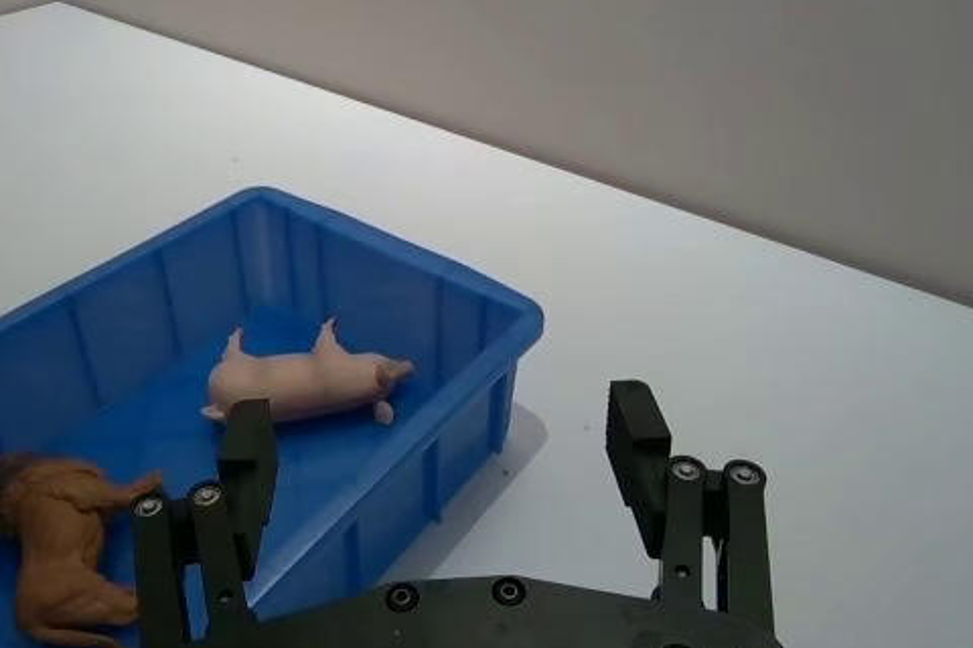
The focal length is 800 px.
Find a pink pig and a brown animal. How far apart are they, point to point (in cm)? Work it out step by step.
Pink pig: pixel (325, 381), depth ≈ 36.2 cm
Brown animal: pixel (49, 503), depth ≈ 29.6 cm
Offset in the image plane ≈ 10.1 cm
Depth offset = 36.2 - 29.6 = 6.6 cm
Straight-line distance = √(offset in the image plane² + depth offset²) = √(10.1² + 6.6²) = 12.1 cm
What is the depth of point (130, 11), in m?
0.846
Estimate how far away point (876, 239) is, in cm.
47.5
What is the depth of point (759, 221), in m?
0.518
